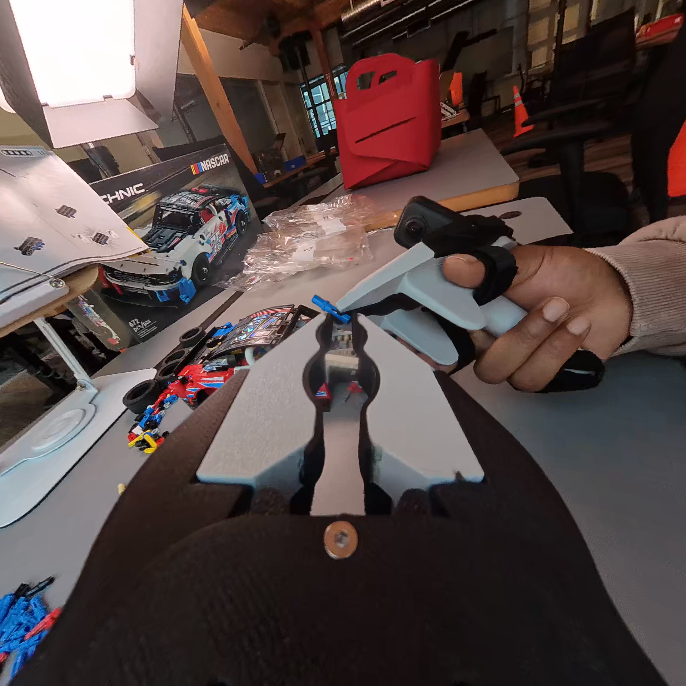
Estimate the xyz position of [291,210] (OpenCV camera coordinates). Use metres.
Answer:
(-0.118, -0.305, 0.664)

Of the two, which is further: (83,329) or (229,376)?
(83,329)

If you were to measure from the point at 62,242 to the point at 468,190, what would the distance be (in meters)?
0.698

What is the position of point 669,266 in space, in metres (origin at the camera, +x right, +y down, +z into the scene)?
(0.205, -0.048, 0.181)

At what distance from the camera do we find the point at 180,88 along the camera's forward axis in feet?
14.690

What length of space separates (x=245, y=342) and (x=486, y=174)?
2.284 feet

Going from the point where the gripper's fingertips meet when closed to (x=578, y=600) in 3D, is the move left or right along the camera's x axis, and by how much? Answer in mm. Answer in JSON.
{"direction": "right", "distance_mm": 38}

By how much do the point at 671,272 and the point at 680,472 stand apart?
4.69 inches

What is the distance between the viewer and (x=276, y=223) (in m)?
0.664

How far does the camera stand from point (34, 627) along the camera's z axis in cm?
19.4

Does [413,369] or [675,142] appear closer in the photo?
[413,369]

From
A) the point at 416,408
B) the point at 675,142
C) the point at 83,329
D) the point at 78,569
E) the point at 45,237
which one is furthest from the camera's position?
the point at 83,329

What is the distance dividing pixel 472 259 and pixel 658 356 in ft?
0.627

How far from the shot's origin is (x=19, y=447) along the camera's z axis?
37.5 centimetres

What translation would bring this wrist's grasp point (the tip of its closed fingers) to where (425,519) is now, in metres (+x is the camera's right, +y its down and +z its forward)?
(0.015, 0.047, -0.100)

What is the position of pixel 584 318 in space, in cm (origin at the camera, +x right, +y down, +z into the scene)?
(13.8, -1.4, 16.4)

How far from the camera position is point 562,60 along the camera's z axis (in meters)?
3.028

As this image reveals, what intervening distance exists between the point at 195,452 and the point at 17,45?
0.555 m

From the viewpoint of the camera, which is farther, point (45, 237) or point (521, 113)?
point (521, 113)

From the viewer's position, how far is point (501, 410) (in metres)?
0.225

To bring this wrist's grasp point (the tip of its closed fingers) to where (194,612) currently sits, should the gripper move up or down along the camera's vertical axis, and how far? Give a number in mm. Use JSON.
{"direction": "down", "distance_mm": 54}

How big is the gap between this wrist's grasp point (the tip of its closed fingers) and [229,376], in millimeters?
189

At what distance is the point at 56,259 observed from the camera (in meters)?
0.348

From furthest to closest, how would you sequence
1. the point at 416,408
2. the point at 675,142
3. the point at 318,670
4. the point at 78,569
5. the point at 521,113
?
1. the point at 521,113
2. the point at 675,142
3. the point at 78,569
4. the point at 416,408
5. the point at 318,670

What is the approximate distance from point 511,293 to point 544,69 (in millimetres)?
6881

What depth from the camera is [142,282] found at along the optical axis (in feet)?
1.790

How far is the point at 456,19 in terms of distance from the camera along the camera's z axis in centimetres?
499.2
